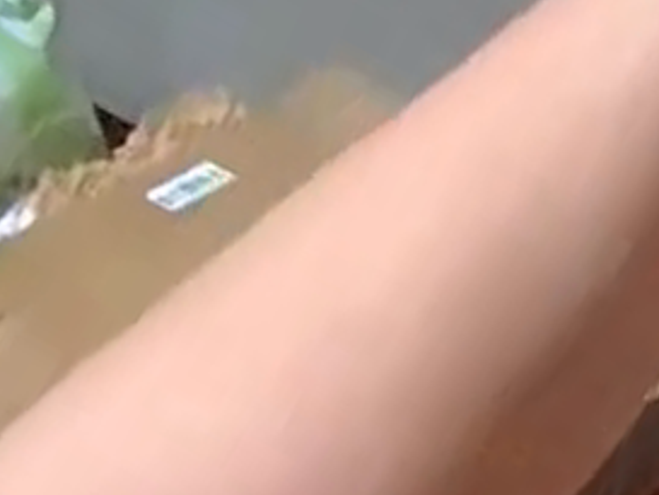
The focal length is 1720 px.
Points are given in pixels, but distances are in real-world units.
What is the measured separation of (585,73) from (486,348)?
2.00 inches

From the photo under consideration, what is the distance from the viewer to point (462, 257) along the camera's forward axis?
0.27 metres

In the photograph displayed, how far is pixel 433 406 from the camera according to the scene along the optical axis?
262 mm

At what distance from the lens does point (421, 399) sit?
0.26 m

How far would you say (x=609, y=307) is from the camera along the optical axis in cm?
27.5

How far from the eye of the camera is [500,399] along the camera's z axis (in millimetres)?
266

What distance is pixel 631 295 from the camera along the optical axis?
0.912 feet

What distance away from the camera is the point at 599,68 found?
0.28 m

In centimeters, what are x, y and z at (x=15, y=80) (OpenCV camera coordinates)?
(-23.3, -12.4, 128.0)

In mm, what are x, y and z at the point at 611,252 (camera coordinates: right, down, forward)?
(45, 1, 275)

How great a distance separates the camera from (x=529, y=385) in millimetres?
269

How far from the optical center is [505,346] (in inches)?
10.52

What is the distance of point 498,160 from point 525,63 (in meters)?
0.02

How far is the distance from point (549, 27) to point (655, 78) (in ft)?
0.06

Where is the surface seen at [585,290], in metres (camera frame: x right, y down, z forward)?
(0.040, 0.007, 0.273)

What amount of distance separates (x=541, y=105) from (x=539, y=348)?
40mm

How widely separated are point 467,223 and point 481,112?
2.1 cm
